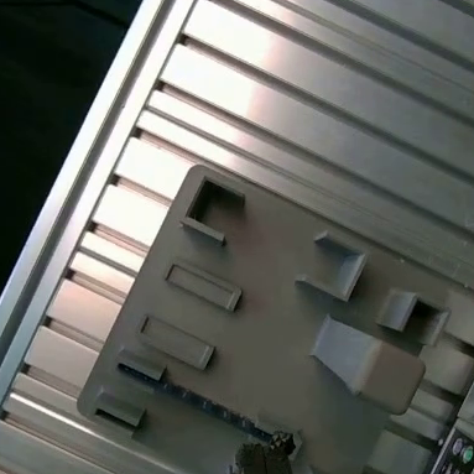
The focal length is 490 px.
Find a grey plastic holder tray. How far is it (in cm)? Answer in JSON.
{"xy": [249, 287], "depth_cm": 36.7}
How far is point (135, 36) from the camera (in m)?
0.37
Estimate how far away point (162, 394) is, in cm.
36.6
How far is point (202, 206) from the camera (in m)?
0.37
